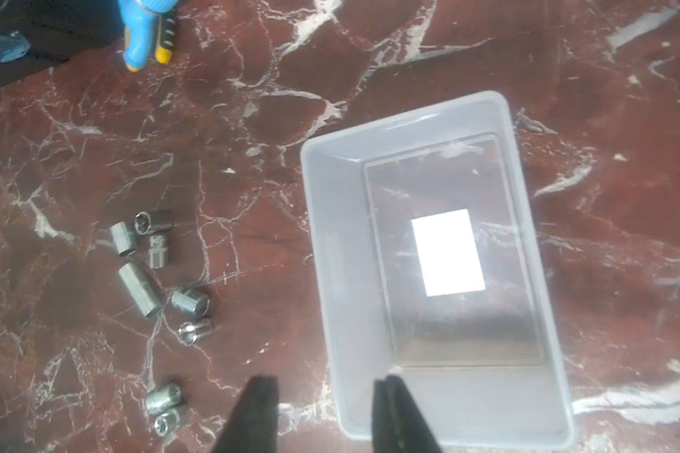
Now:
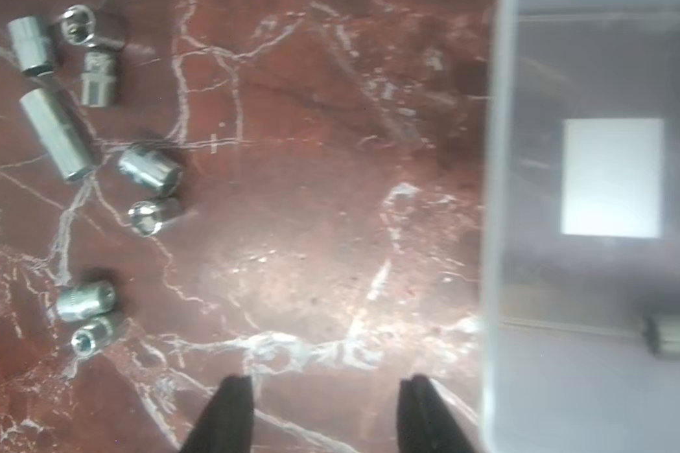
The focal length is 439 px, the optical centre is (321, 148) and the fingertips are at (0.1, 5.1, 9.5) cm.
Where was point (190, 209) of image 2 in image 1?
[217, 323]
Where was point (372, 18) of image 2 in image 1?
[297, 182]
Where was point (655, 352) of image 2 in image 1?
[504, 370]
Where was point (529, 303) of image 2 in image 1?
[423, 350]
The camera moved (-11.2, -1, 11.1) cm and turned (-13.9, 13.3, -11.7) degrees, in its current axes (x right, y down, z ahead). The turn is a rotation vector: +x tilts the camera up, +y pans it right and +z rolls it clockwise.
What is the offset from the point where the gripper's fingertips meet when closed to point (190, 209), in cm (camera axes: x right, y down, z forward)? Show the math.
In image 1: (217, 323)
Lens distortion: small
Corrected for the turn = (217, 323) rotated by (13.9, -13.3, 11.7) degrees = (87, 184)
Shift in x = 87 − 190 = -103 px
Pixels from centre = 87 − 321 = -234 px
Depth = (focal length × move right − pixels from centre × move ahead) ÷ shift = (439 × (-11.2) − (-234) × 11.1) ÷ (-103) = (-4916.8 − (-2597.4)) ÷ (-103) = -2319.4 ÷ (-103) = 22.5 cm
Right of the camera ≈ -6.7 cm
Down from the camera ≈ 2.9 cm
Offset = (right, down, depth) − fingertips = (-6.7, 2.9, 22.5) − (0.1, 5.1, 9.5) = (-6.8, -2.2, 13.0) cm
Would closing now pinch that exact spot? no
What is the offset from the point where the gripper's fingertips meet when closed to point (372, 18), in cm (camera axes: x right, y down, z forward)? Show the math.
In image 1: (297, 182)
Lens distortion: small
Corrected for the turn = (297, 182) rotated by (13.9, -13.3, 11.7) degrees = (195, 57)
Shift in x = 195 − 372 = -177 px
Pixels from centre = 195 − 321 = -126 px
Depth = (focal length × move right − pixels from centre × move ahead) ÷ shift = (439 × (-11.2) − (-126) × 11.1) ÷ (-177) = (-4916.8 − (-1398.6)) ÷ (-177) = -3518.2 ÷ (-177) = 19.9 cm
Right of the camera ≈ 2.3 cm
Down from the camera ≈ -5.5 cm
Offset = (right, down, depth) − fingertips = (2.3, -5.5, 19.9) − (0.1, 5.1, 9.5) = (2.2, -10.6, 10.4) cm
Would closing now pinch that exact spot? no
